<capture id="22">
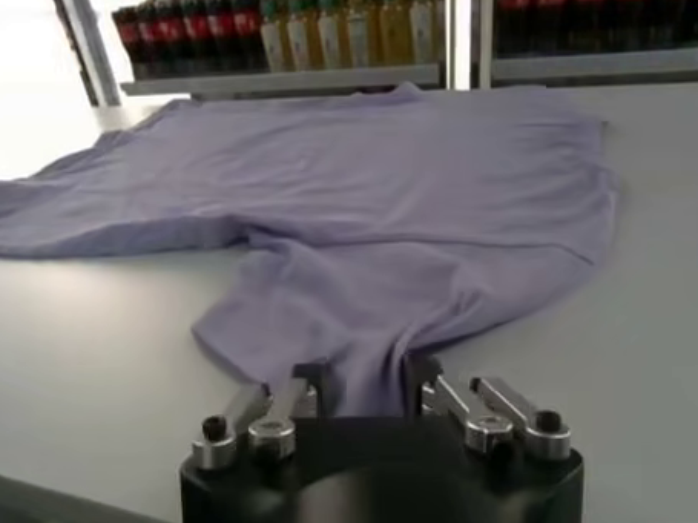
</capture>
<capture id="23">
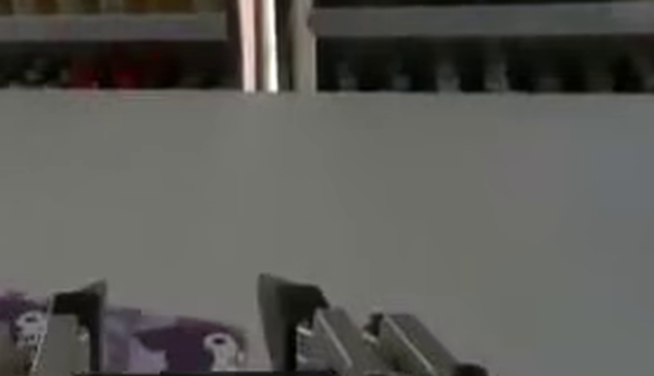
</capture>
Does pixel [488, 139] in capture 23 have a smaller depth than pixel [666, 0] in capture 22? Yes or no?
Yes
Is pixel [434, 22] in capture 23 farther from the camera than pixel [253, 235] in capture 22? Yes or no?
Yes
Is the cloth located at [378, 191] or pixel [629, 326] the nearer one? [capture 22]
pixel [629, 326]
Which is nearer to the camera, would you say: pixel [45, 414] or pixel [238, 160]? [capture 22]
pixel [45, 414]
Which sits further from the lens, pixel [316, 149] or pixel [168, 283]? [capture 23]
pixel [316, 149]
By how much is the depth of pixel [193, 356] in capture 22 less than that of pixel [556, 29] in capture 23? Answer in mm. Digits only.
789
